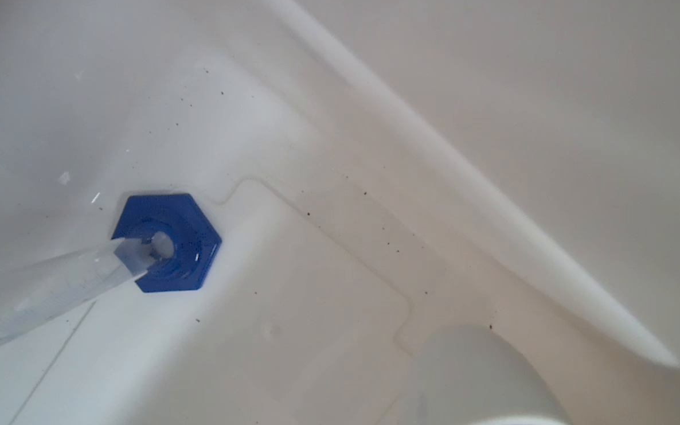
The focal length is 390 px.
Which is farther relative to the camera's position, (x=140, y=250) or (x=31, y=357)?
(x=31, y=357)

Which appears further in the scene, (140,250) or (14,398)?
(14,398)

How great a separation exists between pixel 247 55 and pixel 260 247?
0.249 ft

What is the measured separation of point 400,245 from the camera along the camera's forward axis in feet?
0.594

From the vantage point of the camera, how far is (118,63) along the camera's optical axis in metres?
0.175

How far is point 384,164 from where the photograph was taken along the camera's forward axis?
17.8 centimetres

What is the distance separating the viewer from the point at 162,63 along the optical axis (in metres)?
0.175

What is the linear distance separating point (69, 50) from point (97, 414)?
0.481 ft

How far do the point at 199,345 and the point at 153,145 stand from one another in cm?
8.5

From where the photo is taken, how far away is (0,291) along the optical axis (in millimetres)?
105

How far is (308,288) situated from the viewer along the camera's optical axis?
0.606ft

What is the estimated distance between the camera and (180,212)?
178 millimetres

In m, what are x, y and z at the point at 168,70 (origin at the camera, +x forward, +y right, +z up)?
(0.175, -0.067, 0.052)

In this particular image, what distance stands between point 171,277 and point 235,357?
0.149 feet

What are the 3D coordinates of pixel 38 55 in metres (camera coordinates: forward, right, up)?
(0.174, -0.112, 0.054)

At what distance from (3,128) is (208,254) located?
3.37 inches

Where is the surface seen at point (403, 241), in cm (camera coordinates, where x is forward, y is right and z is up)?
(18.1, 3.1, -1.3)

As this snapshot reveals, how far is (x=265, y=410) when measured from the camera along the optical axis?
191 millimetres

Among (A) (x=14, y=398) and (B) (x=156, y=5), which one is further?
(A) (x=14, y=398)

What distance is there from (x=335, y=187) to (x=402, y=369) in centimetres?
9.0

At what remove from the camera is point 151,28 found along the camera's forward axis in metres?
0.174
